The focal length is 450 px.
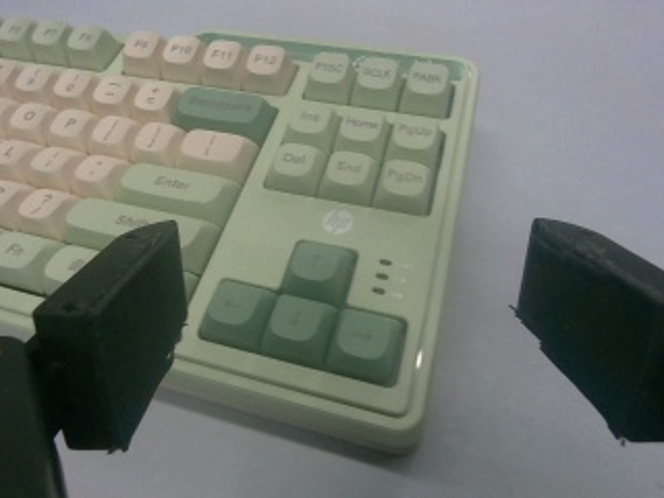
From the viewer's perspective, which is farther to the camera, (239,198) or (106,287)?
(239,198)

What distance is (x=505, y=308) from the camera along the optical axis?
6.22 inches

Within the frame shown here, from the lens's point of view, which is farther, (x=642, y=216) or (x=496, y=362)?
(x=642, y=216)

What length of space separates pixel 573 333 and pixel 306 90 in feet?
0.440

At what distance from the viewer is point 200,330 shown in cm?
13.0

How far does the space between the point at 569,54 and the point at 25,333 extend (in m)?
0.275

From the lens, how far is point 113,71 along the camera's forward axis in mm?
195

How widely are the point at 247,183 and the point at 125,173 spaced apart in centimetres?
4.3

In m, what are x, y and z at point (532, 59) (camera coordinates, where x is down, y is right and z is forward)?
(-0.100, 0.105, 0.239)

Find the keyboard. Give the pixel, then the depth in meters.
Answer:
(196, 135), 0.164 meters

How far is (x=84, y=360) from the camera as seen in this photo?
0.213ft

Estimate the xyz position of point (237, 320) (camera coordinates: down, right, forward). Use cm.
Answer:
(2.0, -2.6, 12.4)

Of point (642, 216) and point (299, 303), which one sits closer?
point (299, 303)

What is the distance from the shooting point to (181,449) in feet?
0.437

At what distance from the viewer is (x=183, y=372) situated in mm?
126

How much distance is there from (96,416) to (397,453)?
89 mm

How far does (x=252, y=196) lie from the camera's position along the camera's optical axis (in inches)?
6.14

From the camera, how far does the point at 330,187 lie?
0.151m
